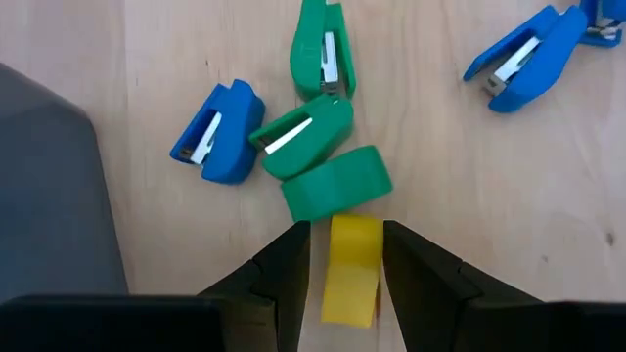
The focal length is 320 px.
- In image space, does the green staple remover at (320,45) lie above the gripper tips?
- Yes
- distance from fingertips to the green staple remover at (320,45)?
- 7.1 centimeters
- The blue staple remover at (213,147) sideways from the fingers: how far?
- Left by 4.8 centimeters
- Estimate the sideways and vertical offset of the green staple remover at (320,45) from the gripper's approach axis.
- Left by 0.9 centimeters, up by 6.2 centimeters
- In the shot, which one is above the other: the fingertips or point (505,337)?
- The fingertips
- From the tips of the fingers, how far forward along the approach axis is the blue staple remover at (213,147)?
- 1.8 centimeters
